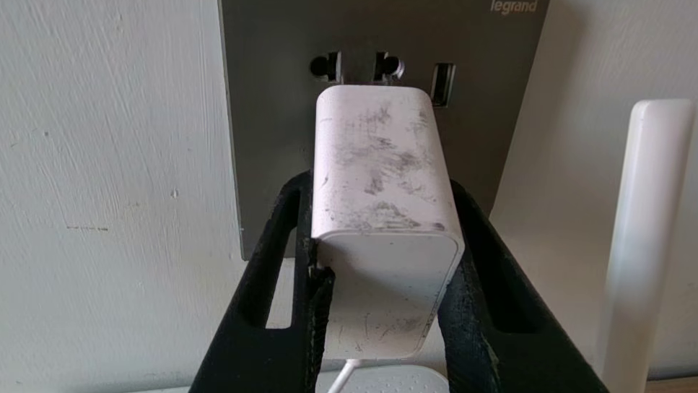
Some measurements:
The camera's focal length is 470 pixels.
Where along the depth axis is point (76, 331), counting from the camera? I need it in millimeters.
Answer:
It's roughly 183 mm from the lens.
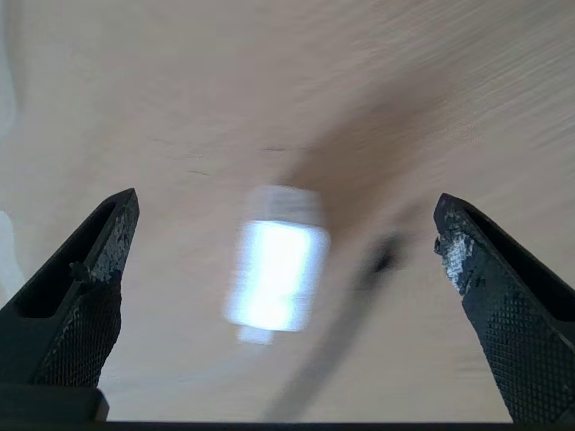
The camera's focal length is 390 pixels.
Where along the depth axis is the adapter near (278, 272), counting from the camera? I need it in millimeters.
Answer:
It's roughly 233 mm from the lens.
